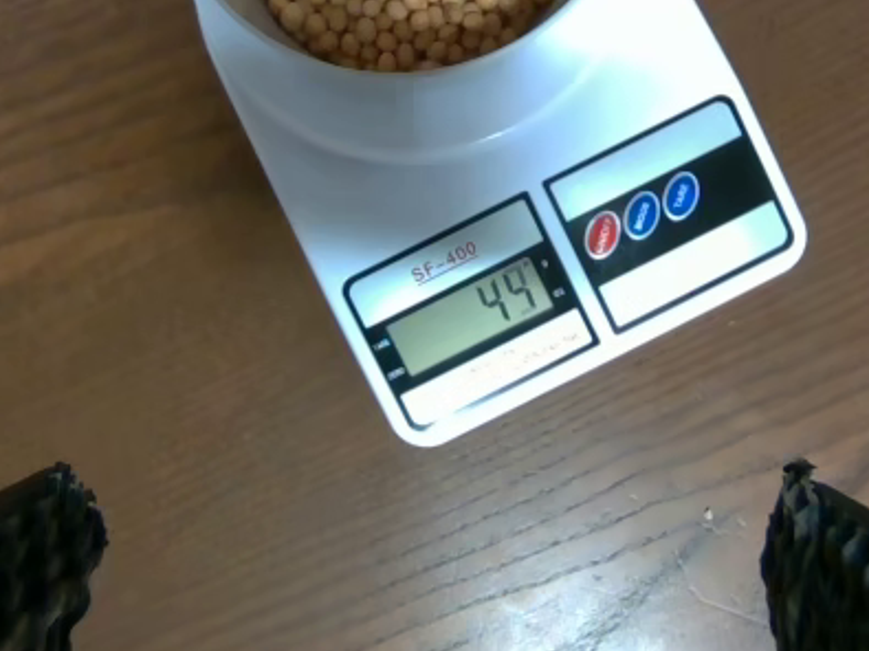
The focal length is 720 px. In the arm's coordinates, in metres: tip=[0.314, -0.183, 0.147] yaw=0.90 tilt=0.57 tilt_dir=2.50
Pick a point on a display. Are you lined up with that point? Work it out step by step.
Display: at (502, 300)
Going straight down, the gripper lands at: (443, 421)
Error right in the picture: about 0.019 m
Error up in the picture: about 0.039 m
Picture right, in the arm's axes = (cos(yaw), sin(yaw)) = (cos(0.90), sin(0.90)) = (0.622, 0.783)
Picture up, in the arm's axes = (-sin(yaw), cos(yaw)) = (-0.783, 0.622)
Move = error right * picture right + error up * picture up = 0.019 * (0.622, 0.783) + 0.039 * (-0.783, 0.622) = (-0.019, 0.039) m
Target = tip + move = (0.314, -0.183) + (-0.019, 0.039) = (0.295, -0.144) m
Distance to move = sqrt((-0.019)^2 + 0.039^2) = 0.043 m
Lined up (within 0.02 m)? 0.043 >= 0.02, so no
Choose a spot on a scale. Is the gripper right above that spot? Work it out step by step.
Scale: at (515, 254)
Going straight down, the gripper lands at: (443, 421)
Error right in the picture: about 0.023 m
Error up in the picture: about 0.054 m
Picture right, in the arm's axes = (cos(yaw), sin(yaw)) = (cos(0.90), sin(0.90)) = (0.622, 0.783)
Picture up, in the arm's axes = (-sin(yaw), cos(yaw)) = (-0.783, 0.622)
Move = error right * picture right + error up * picture up = 0.023 * (0.622, 0.783) + 0.054 * (-0.783, 0.622) = (-0.028, 0.052) m
Target = tip + move = (0.314, -0.183) + (-0.028, 0.052) = (0.286, -0.131) m
Distance to move = sqrt((-0.028)^2 + 0.052^2) = 0.059 m
Lined up (within 0.02 m)? 0.059 >= 0.02, so no
